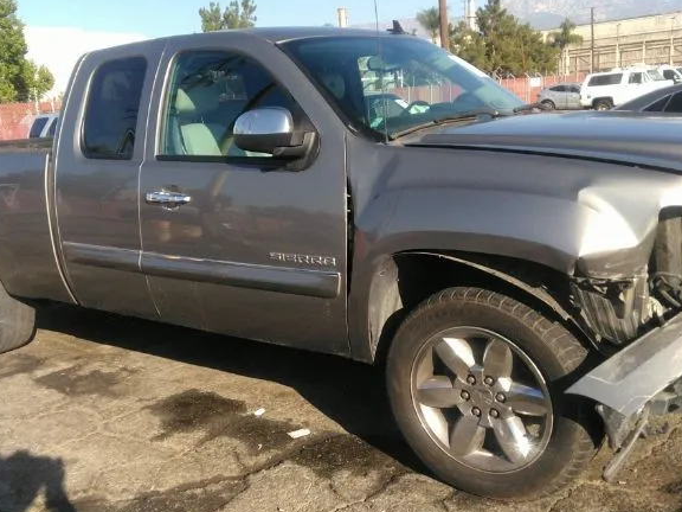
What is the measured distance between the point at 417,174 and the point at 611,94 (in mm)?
31759

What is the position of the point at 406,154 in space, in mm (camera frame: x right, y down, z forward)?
(263, -406, 3166)

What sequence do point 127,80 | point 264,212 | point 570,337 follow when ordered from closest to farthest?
point 570,337
point 264,212
point 127,80

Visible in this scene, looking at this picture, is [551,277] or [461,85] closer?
[551,277]

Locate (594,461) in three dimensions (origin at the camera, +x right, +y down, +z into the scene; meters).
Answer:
(1.11, 0.90, 3.44)

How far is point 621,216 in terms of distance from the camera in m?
2.65

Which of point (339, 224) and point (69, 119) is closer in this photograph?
point (339, 224)

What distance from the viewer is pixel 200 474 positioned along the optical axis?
141 inches

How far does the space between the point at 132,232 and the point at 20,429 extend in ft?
4.07

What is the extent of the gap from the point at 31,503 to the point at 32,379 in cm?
173

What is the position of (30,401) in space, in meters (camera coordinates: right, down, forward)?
(-1.85, 0.86, 4.62)

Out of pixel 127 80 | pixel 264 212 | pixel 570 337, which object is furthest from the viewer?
pixel 127 80

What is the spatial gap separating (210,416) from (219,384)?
480 mm

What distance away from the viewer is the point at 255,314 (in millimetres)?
3735

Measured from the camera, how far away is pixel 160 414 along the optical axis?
14.1ft

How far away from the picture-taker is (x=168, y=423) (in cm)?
415

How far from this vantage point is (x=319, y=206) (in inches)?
132

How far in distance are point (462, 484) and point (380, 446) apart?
63 centimetres

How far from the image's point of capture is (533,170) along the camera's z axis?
2.84 m

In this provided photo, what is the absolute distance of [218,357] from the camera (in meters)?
5.18

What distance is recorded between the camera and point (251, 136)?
130 inches

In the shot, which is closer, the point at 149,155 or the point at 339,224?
the point at 339,224

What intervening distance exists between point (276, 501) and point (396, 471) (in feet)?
1.83
